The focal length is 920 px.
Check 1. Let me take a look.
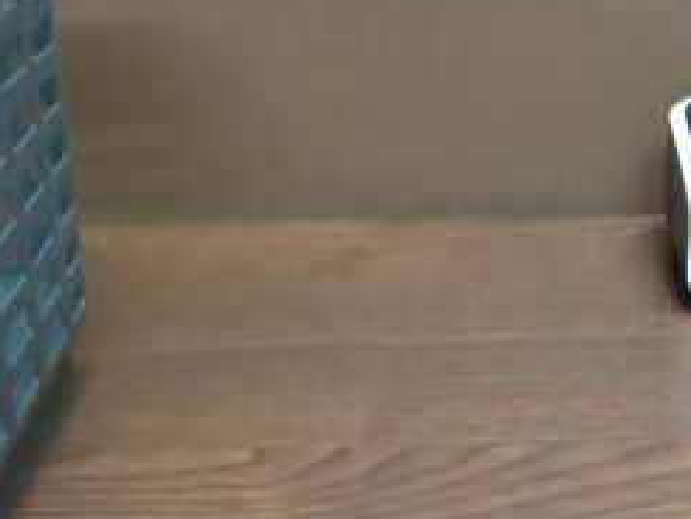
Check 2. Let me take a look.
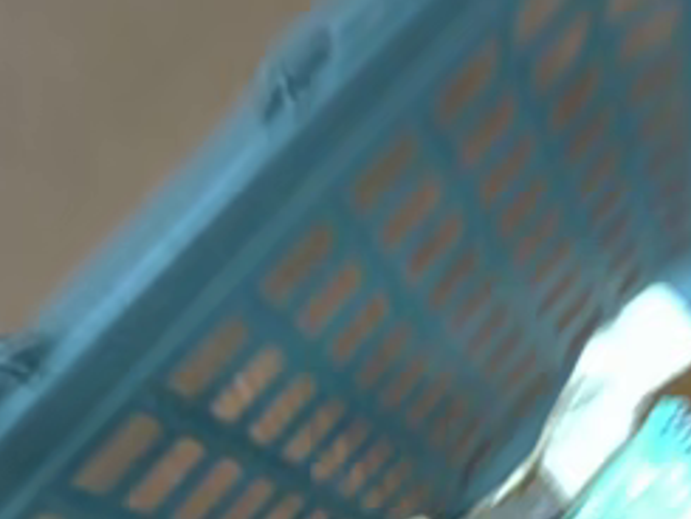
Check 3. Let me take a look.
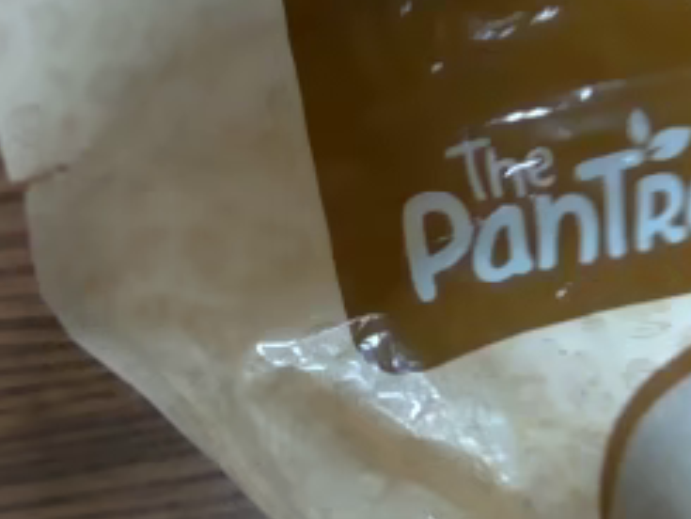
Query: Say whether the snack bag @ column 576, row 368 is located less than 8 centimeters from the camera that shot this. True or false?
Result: false
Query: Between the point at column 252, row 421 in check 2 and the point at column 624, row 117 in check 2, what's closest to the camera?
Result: the point at column 252, row 421 in check 2
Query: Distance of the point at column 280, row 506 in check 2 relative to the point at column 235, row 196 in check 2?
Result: ~14 centimeters
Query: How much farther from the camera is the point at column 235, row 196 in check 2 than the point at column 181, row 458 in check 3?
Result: 9 centimeters
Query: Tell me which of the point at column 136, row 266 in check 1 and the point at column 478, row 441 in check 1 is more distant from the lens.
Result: the point at column 136, row 266 in check 1
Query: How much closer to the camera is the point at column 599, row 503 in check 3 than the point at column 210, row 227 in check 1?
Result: 51 centimeters
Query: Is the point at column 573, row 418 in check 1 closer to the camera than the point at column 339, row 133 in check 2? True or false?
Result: false
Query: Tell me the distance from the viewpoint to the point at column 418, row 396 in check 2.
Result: ~35 centimeters
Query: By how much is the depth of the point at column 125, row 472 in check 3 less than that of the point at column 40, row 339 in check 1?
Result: 23 centimeters
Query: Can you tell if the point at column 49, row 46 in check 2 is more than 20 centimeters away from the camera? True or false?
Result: true
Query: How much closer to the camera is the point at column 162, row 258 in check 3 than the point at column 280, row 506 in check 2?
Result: 21 centimeters
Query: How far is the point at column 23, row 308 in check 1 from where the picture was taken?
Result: ~37 centimeters
